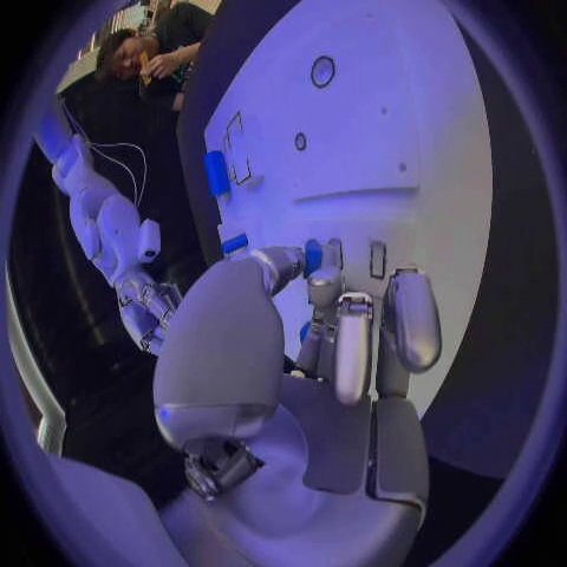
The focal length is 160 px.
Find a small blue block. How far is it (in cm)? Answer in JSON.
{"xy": [215, 164], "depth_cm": 19.3}
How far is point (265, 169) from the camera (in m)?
0.15
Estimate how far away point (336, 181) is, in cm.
10.4
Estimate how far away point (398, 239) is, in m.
0.09
